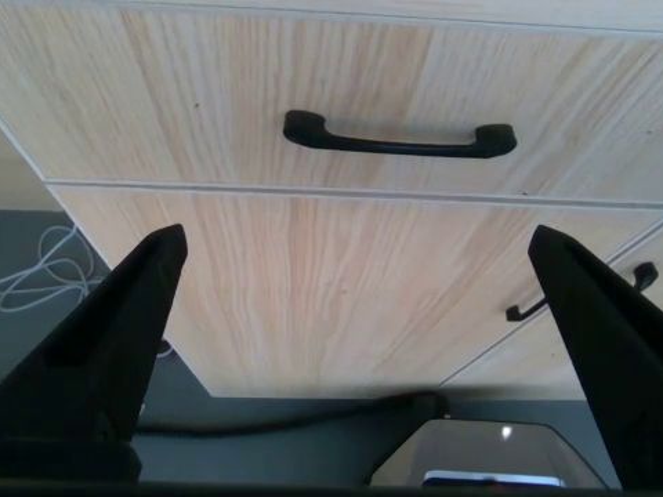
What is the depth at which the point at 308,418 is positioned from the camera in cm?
92.4

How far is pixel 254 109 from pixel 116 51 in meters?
0.068

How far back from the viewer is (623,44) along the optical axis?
0.202 metres

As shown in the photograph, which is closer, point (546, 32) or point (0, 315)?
point (546, 32)

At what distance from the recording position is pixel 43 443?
0.206ft

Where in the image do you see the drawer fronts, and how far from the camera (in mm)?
(343, 297), 455 mm

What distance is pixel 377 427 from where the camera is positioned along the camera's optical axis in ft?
3.069

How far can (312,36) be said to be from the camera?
7.85 inches

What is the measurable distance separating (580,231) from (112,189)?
1.116 feet

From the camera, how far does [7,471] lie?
6.0cm

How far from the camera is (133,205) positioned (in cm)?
31.2

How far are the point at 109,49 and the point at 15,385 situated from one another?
180 millimetres

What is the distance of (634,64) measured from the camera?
0.211 m

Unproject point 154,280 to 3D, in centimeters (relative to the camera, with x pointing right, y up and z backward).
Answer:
(-4.1, -0.7, -10.6)

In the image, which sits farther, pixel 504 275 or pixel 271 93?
pixel 504 275

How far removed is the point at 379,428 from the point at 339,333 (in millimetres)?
480

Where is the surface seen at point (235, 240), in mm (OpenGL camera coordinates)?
(-75, 6, -357)

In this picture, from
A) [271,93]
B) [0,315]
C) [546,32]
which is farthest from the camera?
[0,315]
